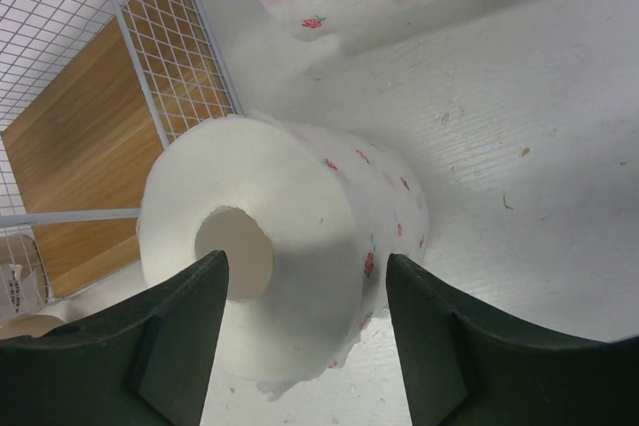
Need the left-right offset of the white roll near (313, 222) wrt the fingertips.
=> Estimate: 0.3cm to the right.
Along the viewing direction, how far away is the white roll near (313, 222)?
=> It's roughly 13.6cm from the lens.
